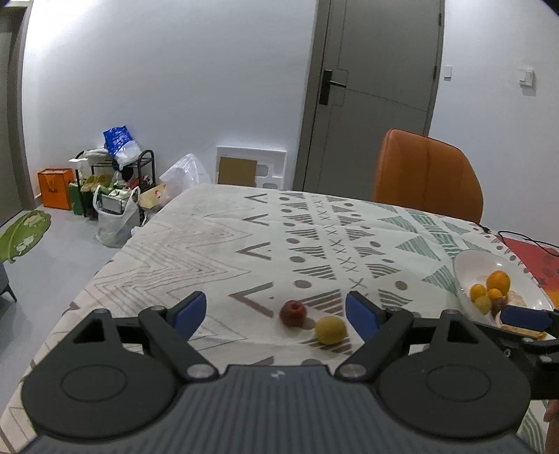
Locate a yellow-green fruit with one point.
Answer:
(330, 329)

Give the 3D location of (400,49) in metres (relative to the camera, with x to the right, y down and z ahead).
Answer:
(0.801, -1.196, 1.234)

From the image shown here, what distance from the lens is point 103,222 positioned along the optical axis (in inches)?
54.74

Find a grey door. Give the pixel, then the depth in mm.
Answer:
(377, 87), 1384 mm

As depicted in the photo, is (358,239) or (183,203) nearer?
(358,239)

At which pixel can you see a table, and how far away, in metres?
(195, 244), 0.317 metres

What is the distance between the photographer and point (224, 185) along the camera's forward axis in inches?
19.59

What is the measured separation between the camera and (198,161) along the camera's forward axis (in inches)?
60.68

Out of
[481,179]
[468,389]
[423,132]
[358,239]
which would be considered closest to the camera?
[468,389]

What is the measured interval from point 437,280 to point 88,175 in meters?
2.163

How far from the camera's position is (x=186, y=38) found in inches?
48.42

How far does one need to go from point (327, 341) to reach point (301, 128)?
1.543 meters

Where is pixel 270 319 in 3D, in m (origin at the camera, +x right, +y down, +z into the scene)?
(-0.006, 0.078, 0.229)

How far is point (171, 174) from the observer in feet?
4.863

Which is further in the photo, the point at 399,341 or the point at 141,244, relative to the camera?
the point at 141,244

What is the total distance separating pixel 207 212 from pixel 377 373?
371 millimetres

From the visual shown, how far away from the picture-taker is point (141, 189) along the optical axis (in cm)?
155.7

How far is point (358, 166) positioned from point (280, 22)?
1.092 m

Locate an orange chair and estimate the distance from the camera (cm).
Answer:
(428,174), 74.2 cm

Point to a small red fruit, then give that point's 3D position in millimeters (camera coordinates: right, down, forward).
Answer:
(293,312), at (14, 70, 222)

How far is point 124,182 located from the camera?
5.029 feet

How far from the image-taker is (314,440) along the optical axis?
0.038 m
